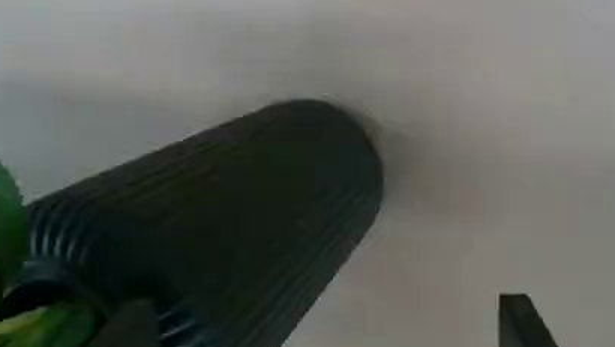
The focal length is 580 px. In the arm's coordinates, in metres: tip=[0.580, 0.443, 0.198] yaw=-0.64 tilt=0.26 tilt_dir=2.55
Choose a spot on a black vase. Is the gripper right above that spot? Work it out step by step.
Black vase: pixel (221, 251)
Where the gripper would land: (433, 150)
Error right in the picture ~ -0.046 m
Error up in the picture ~ 0.000 m
Picture right, in the arm's axes = (cos(yaw), sin(yaw)) = (cos(-0.64), sin(-0.64)) = (0.802, -0.597)
Picture up, in the arm's axes = (-sin(yaw), cos(yaw)) = (0.597, 0.802)
Move = error right * picture right + error up * picture up = -0.046 * (0.802, -0.597) + 0.000 * (0.597, 0.802) = (-0.037, 0.027) m
Goal = tip + move = (0.580, 0.443) + (-0.037, 0.027) = (0.543, 0.470) m
Length of the move = sqrt((-0.037)**2 + 0.027**2) = 0.046 m
Lined up (within 0.02 m)? 0.046 >= 0.02, so no
